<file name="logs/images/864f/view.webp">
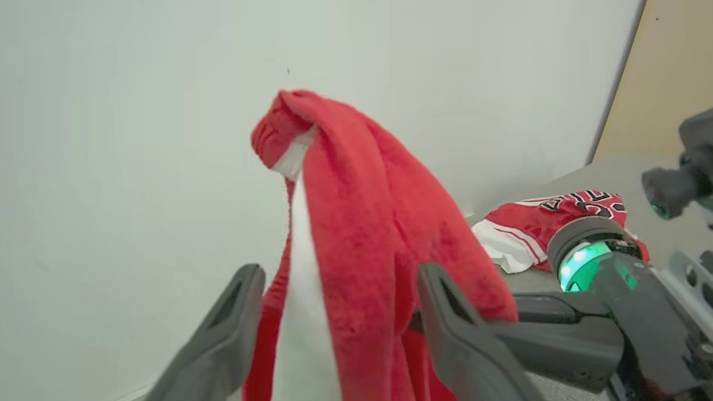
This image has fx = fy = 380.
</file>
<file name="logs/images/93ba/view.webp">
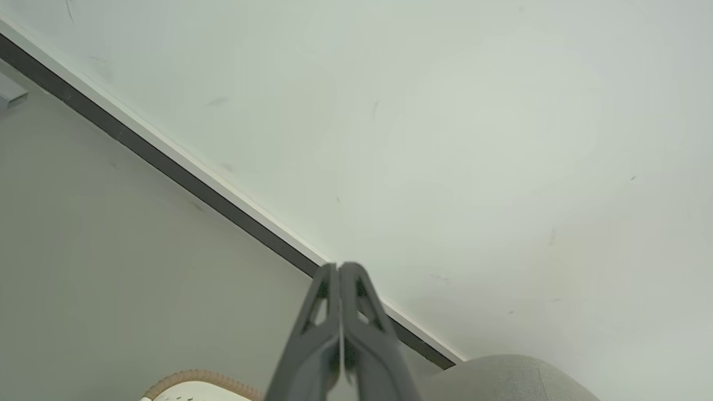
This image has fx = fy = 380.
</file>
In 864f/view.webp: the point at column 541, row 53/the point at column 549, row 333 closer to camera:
The point at column 549, row 333
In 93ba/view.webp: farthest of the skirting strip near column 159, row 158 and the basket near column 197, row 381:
The skirting strip
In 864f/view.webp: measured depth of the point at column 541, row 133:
131.9cm
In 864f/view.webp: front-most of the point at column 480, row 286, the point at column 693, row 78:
The point at column 480, row 286
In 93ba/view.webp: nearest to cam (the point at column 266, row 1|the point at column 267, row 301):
The point at column 266, row 1
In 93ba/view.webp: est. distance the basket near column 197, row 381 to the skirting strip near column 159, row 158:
48.8cm
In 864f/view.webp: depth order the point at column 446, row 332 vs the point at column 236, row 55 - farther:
The point at column 236, row 55
